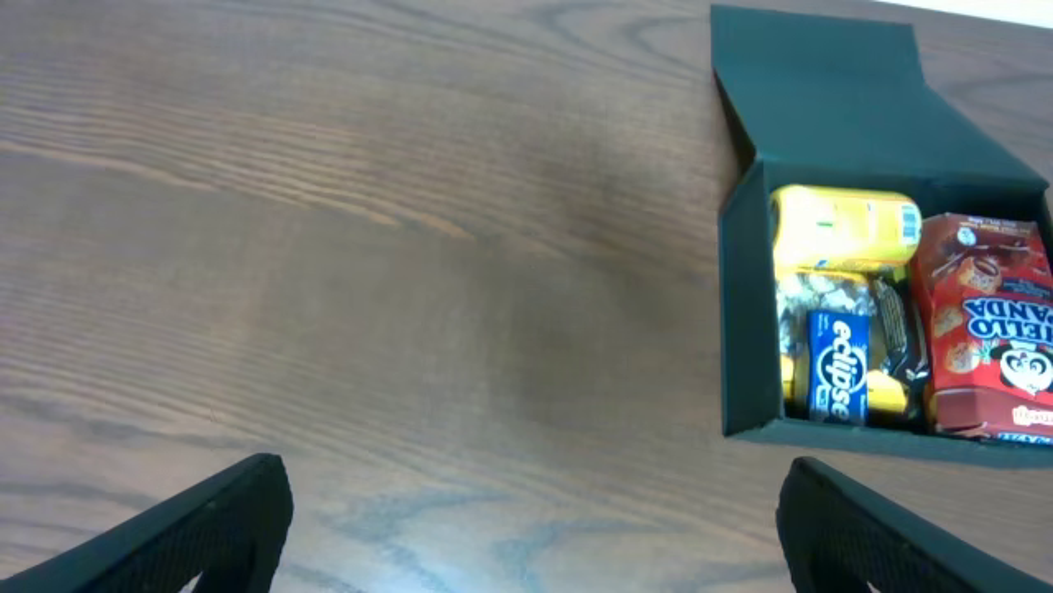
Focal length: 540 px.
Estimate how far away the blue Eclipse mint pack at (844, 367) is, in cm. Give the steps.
True span ≈ 3.5 cm
Edges: (810, 366), (865, 368)
Apparent span = √((865 - 810)² + (368 - 366)²) = 55 px
Depth = focal length × true span / apparent span = 540 × 3.5 / 55 = 34.4 cm
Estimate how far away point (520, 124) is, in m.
0.47
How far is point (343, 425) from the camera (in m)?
0.37
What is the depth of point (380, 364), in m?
0.39
